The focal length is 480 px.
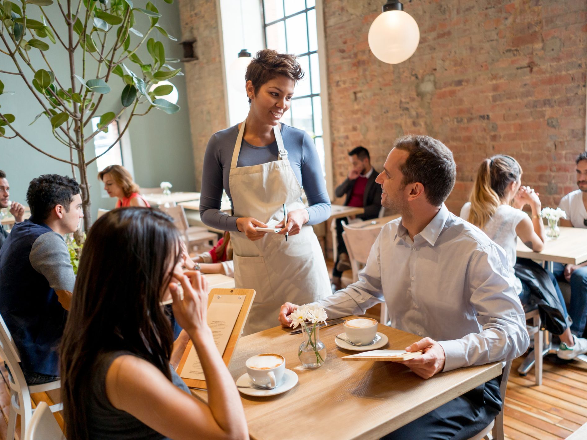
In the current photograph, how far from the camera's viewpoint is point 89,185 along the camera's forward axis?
247cm

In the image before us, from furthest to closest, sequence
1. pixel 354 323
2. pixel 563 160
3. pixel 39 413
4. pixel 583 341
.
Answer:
pixel 563 160 → pixel 583 341 → pixel 354 323 → pixel 39 413

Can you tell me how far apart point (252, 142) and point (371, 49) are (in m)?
2.13

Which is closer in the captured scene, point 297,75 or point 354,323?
point 354,323

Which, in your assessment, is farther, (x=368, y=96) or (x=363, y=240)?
(x=368, y=96)

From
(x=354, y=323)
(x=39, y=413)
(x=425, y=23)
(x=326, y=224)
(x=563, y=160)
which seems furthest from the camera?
(x=326, y=224)

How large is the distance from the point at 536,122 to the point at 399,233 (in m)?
2.78

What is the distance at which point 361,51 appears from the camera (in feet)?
17.0

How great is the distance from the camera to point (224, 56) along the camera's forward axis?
7.29 metres

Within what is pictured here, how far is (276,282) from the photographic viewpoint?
205 centimetres

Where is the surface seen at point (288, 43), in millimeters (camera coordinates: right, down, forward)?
(-70, -2520, 6886)

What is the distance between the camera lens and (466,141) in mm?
4380

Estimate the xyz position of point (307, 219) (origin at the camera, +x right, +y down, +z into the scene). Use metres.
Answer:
(0.06, 0.00, 2.06)

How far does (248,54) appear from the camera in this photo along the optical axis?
5.12 metres

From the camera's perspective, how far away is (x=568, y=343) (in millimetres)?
2941

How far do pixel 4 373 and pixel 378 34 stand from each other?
3.69m

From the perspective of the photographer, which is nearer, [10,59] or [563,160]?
[563,160]

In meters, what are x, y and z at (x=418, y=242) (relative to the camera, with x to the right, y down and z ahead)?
(0.42, 0.08, 1.64)

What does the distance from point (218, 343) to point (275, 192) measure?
0.87 meters

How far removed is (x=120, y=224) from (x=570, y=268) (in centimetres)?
328

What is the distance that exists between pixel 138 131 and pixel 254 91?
21.1 feet

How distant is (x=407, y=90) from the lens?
189 inches

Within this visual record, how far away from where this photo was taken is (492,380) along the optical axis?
5.15ft
